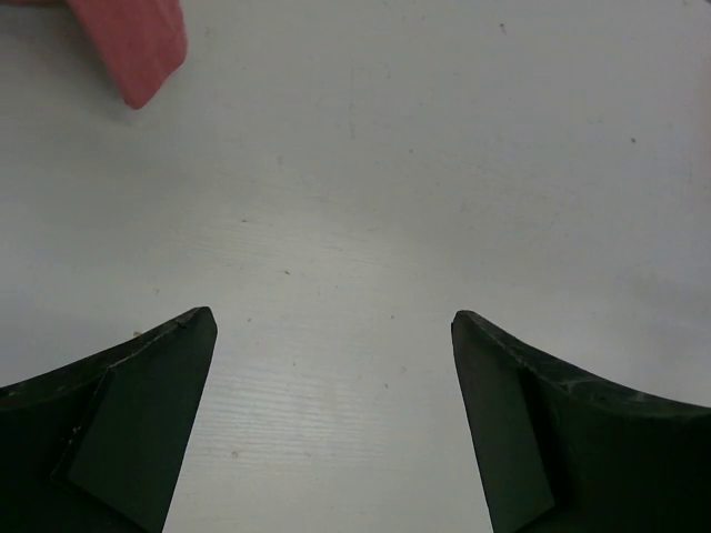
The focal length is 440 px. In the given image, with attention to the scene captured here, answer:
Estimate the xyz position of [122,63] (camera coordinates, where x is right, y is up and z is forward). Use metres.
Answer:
(-0.122, 0.113, 0.235)

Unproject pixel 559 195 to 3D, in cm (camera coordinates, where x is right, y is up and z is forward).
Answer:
(21.1, 7.4, 43.2)

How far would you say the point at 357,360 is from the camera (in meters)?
0.340

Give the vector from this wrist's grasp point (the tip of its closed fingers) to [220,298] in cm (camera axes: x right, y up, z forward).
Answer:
(-8.1, -0.2, 14.9)

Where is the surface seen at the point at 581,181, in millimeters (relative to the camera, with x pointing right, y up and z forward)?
(241, 92, 445)

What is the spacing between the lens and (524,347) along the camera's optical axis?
10.7cm

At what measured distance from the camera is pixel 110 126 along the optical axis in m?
0.272

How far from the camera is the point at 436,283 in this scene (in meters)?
0.371

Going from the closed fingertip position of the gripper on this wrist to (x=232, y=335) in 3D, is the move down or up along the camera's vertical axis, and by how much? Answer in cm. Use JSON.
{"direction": "down", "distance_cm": 2.8}

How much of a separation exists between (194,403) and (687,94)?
65.1 centimetres

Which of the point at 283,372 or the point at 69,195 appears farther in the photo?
the point at 283,372

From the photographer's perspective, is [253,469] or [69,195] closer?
[69,195]

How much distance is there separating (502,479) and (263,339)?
230mm

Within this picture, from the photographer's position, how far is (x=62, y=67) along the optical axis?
10.31 inches

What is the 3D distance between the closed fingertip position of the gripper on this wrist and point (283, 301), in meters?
0.172

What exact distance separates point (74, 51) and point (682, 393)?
2.230 feet

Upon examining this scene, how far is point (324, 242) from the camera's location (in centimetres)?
33.0

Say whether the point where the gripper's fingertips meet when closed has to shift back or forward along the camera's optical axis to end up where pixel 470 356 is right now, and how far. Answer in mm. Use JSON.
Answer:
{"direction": "back", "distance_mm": 21}

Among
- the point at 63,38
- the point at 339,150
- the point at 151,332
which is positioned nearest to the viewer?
the point at 151,332

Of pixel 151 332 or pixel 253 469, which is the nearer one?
pixel 151 332

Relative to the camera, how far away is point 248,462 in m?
0.306

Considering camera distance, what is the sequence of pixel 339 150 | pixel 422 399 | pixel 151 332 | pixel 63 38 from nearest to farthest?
pixel 151 332 < pixel 63 38 < pixel 339 150 < pixel 422 399

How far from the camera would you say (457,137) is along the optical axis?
15.02 inches

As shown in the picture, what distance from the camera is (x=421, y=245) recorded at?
36.5cm

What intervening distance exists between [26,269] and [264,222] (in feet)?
0.481

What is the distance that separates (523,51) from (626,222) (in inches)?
8.53

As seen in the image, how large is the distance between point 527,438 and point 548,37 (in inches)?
18.16
